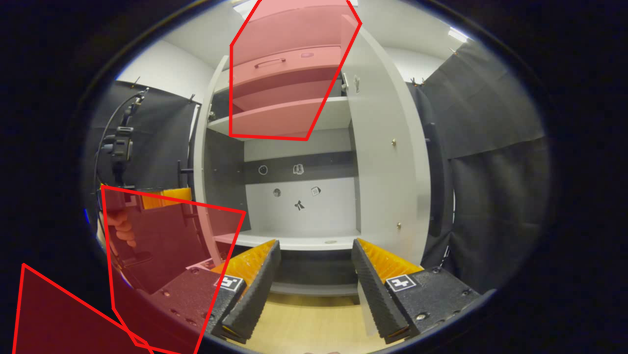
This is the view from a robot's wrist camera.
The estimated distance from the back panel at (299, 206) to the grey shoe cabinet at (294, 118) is 396 millimetres.
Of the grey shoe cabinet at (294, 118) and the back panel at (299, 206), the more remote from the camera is the back panel.
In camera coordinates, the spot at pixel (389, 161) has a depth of 161 millimetres.
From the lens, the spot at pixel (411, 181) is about 115 millimetres away.
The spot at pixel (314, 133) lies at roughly 628 millimetres from the camera.
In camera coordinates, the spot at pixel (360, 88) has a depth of 227 millimetres.
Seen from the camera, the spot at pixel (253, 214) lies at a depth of 680 millimetres.
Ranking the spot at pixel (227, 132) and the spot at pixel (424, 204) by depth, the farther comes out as the spot at pixel (227, 132).
